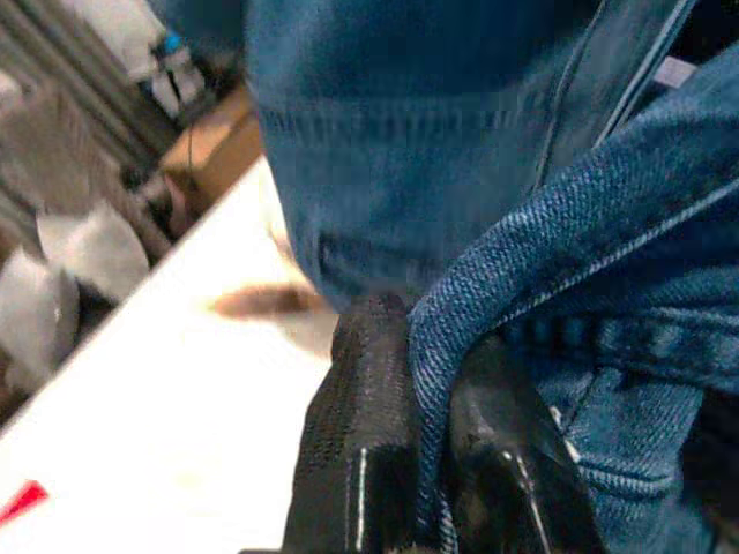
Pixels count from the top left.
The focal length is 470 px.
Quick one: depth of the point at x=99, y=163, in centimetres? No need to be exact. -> Maybe 105cm.
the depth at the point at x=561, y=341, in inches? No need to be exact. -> 3in or so.
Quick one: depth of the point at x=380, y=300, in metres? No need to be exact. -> Depth: 0.08m.
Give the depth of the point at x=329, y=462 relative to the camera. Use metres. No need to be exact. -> Somewhere near 0.06m.
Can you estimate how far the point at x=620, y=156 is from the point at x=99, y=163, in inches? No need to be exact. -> The distance is about 48in.
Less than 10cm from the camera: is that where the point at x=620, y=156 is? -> yes
